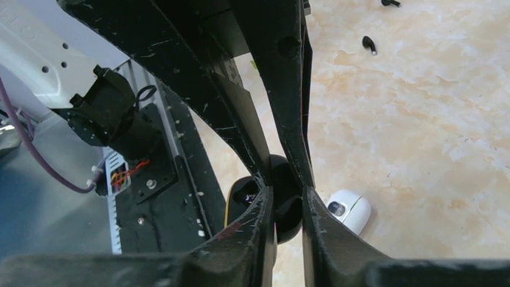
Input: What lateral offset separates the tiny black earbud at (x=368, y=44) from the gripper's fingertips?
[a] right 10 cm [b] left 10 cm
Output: a
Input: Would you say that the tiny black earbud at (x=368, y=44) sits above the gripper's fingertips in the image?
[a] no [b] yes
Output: b
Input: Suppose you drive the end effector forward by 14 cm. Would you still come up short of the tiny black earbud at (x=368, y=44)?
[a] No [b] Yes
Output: b
